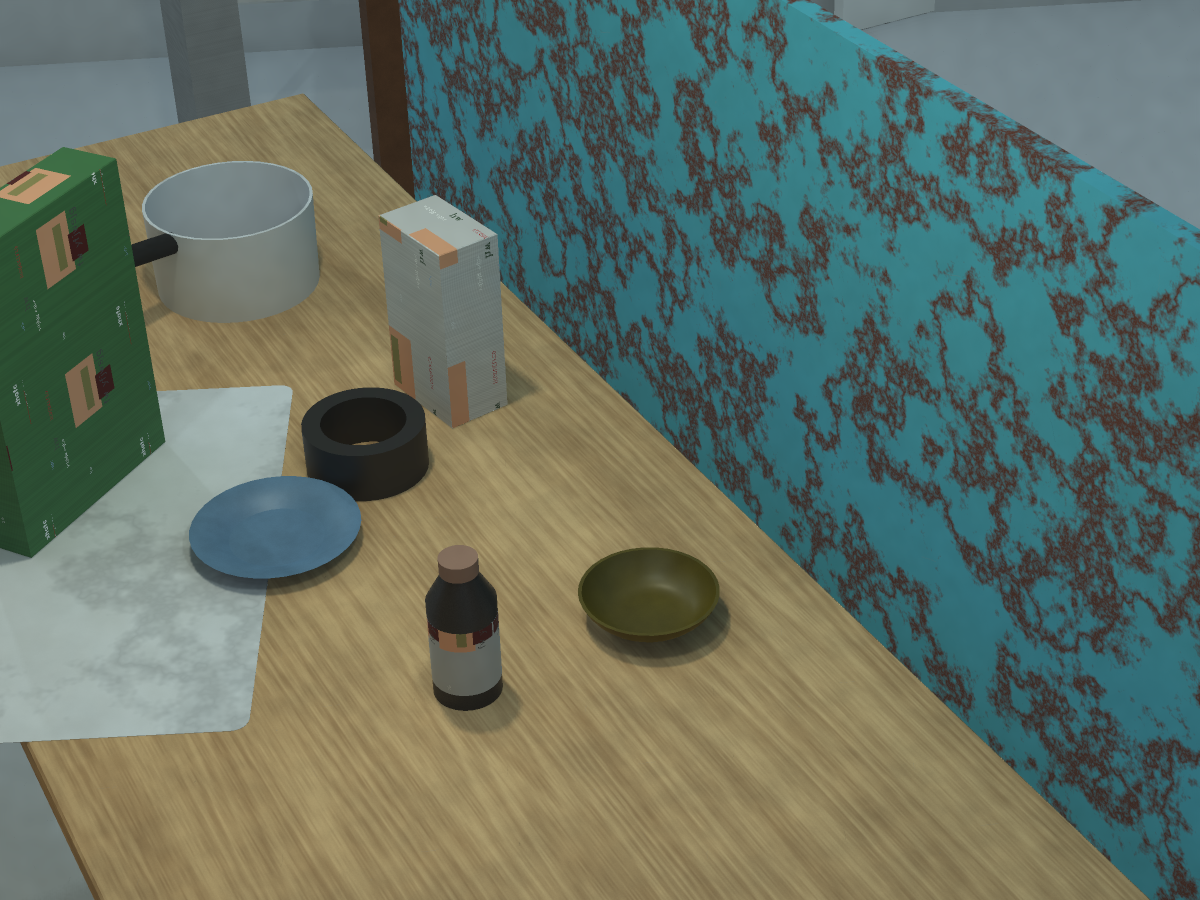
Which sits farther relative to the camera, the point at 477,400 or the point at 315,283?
the point at 315,283

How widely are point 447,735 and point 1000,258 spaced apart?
0.553 m

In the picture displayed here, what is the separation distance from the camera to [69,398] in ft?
5.693

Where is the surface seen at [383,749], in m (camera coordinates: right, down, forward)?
(-0.161, 0.223, 1.536)

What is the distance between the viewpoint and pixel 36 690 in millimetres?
1600

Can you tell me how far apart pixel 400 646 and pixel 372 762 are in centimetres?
13.3

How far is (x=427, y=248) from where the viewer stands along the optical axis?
5.895 feet

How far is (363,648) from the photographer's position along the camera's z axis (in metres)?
1.633

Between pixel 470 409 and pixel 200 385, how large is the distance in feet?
0.888

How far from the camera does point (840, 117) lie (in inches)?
67.30

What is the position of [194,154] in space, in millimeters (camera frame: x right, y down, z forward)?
(-465, -339, 2366)

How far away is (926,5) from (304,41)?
1344 mm

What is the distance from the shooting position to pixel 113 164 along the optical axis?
1.715 metres

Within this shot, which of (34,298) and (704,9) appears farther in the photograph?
(704,9)

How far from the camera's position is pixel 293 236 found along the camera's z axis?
2.038 meters

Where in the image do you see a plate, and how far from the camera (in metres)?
(275, 527), 1.761 metres

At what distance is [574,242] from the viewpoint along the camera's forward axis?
2260mm

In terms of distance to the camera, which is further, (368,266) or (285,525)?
(368,266)

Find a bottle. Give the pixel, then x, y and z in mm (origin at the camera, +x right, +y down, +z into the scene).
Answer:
(463, 632), at (-101, 135, 1526)
